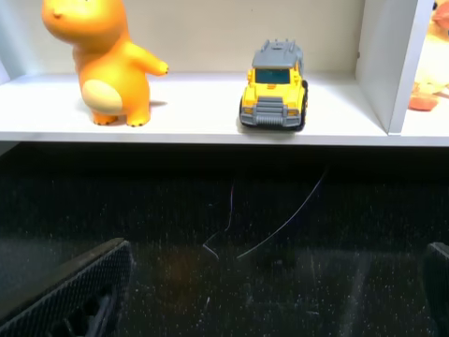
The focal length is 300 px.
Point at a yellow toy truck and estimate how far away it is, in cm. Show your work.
Position in the image: (274, 101)
Edges: (271, 127), (278, 41)
Span in the image = √((278 - 271)² + (127 - 41)²) = 86 px
True span ≈ 7.8 cm
Depth = focal length × true span / span in the image = 300 × 7.8 / 86 = 27.2 cm
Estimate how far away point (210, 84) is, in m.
0.41
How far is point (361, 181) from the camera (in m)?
0.39
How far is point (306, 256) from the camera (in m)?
0.29
